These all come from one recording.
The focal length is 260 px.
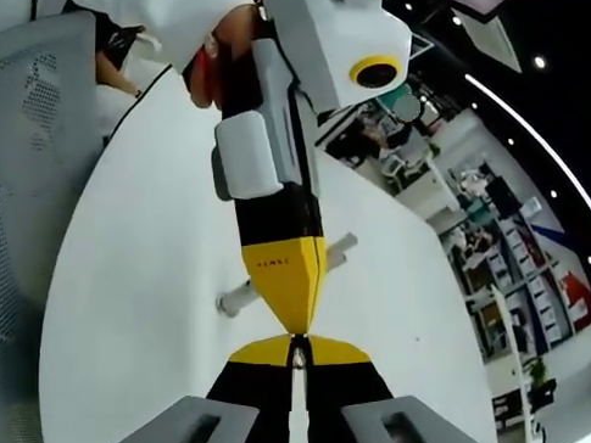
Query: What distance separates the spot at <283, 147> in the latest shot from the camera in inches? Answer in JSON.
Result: {"answer_in": 3.7}
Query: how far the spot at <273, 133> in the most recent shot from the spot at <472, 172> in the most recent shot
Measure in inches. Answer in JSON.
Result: {"answer_in": 206.5}
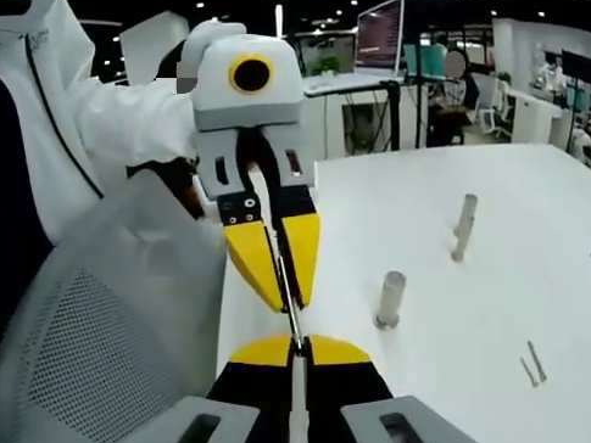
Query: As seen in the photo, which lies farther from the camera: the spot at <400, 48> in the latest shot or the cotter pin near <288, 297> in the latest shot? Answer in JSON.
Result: {"answer": "spot at <400, 48> in the latest shot"}
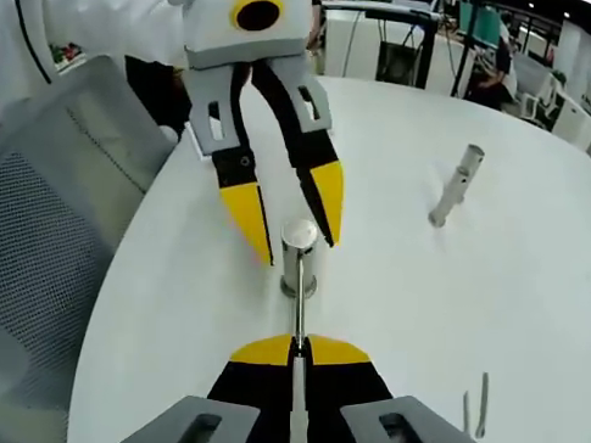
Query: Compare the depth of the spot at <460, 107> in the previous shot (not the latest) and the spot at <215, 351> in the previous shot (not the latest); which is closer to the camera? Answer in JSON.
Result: {"answer": "spot at <215, 351> in the previous shot (not the latest)"}
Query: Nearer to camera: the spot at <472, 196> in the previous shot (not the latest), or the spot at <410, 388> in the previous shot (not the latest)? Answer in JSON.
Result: {"answer": "spot at <410, 388> in the previous shot (not the latest)"}
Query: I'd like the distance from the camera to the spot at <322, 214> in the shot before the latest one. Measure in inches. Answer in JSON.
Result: {"answer_in": 16.1}
